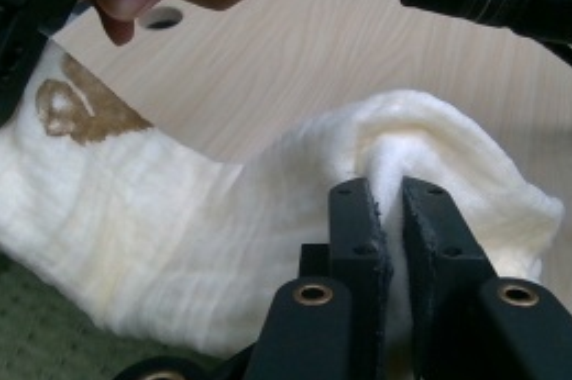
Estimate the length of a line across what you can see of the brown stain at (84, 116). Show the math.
Actual size ≈ 2.3 cm
Edge pixels: (69, 135), (109, 88)
Size in the image = √((109 − 69)² + (135 − 88)²) = 62 px
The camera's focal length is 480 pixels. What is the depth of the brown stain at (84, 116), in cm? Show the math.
Depth = focal length × actual size ÷ size in the image = 480 × 2.3 ÷ 62 = 17.8 cm
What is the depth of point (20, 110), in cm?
16.2
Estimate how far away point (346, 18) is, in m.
0.547
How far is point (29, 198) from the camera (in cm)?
15.9
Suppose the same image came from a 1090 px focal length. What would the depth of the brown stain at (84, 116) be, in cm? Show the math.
Depth = focal length × actual size ÷ size in the image = 1090 × 2.3 ÷ 62 = 40.4 cm
